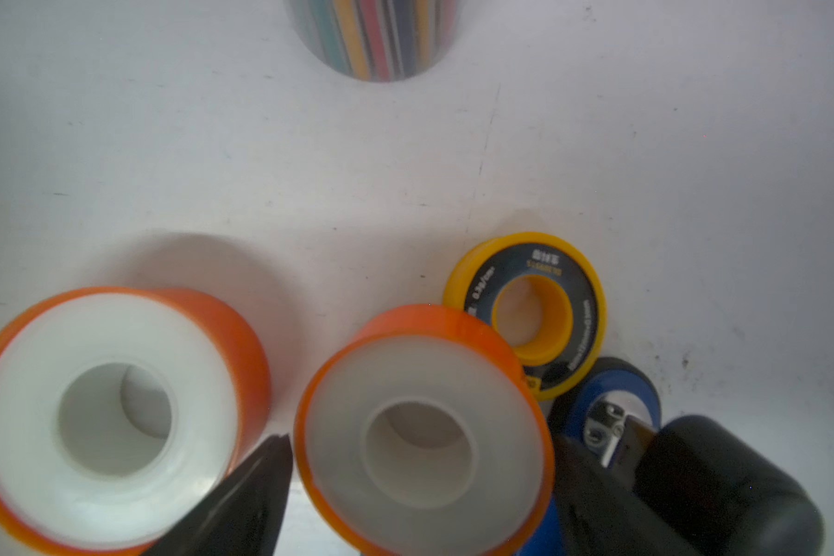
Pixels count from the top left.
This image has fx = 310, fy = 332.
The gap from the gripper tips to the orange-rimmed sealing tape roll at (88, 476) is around 9.4cm.
